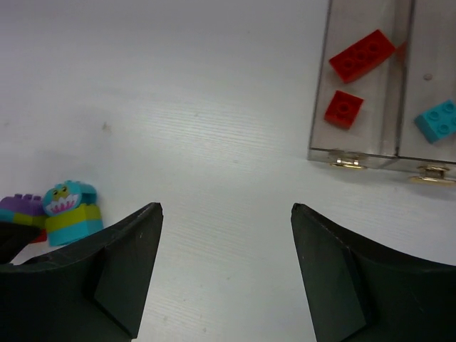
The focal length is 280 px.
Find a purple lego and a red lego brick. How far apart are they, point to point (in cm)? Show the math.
Purple lego: at (27, 204), depth ≈ 37.7 cm
Red lego brick: at (368, 53), depth ≈ 30.7 cm
Gap in the image plane ≈ 46.2 cm
Depth gap = 37.7 - 30.7 = 7.0 cm
Straight-line distance = √(gap in the image plane² + depth gap²) = √(46.2² + 7.0²) = 46.7 cm
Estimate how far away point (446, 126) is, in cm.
28.0
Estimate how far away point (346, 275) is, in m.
0.081
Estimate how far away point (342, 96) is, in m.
0.310
